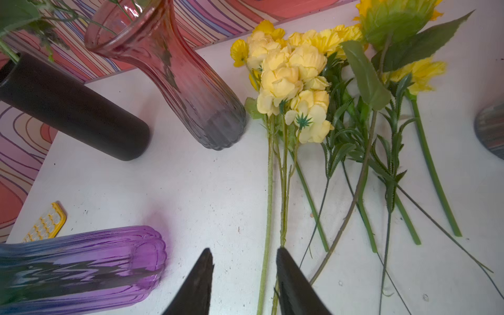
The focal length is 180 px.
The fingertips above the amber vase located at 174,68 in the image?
no

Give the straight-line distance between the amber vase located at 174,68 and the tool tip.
20.0 centimetres

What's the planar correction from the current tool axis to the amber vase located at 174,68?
left: 8.1 centimetres; up: 8.2 centimetres

